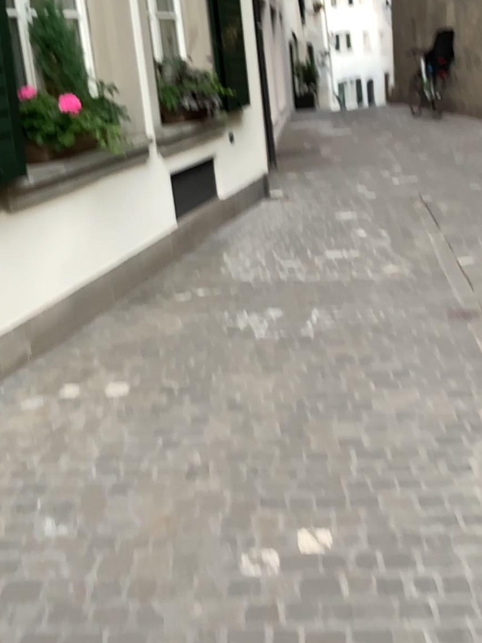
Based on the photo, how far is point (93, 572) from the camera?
256 centimetres

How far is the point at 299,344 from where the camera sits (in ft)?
14.1

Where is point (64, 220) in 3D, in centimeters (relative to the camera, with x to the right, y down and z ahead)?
(-92, -52, 464)

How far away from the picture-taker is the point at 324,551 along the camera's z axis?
8.50ft

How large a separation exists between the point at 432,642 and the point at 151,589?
30.0 inches

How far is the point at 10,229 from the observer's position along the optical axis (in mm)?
4129

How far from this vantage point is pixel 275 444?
3297mm

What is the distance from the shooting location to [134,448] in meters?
3.32

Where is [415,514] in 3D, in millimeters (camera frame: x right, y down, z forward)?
(541, 597, 2766)

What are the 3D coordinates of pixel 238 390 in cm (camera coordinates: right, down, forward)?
(-1, 29, 381)

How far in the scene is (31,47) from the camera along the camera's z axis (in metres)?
4.63

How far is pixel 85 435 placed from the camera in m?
3.45

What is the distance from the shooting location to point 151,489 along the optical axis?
301cm
